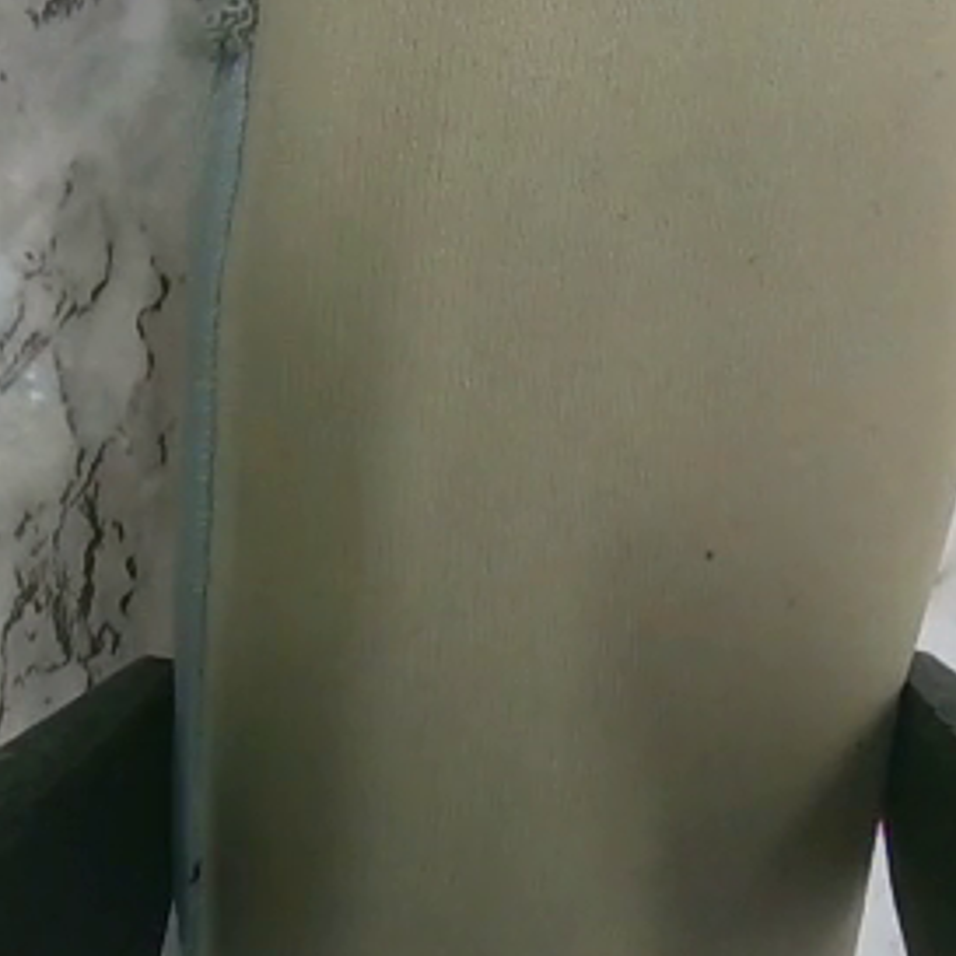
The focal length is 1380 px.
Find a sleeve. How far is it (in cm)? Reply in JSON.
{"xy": [621, 467], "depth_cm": 12.0}
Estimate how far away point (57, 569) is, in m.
0.16
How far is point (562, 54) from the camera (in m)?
0.11
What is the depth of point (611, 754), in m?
0.13
